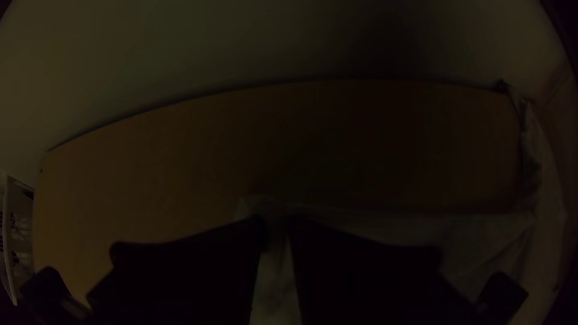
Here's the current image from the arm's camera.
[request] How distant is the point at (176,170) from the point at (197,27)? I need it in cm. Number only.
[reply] 10.2
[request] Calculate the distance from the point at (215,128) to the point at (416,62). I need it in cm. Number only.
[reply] 20.3
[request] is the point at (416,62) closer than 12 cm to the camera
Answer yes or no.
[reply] No.
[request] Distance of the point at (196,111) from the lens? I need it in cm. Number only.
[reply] 14.8
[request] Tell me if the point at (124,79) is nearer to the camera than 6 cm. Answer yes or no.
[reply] No.
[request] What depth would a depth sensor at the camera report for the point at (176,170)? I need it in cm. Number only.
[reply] 13.4
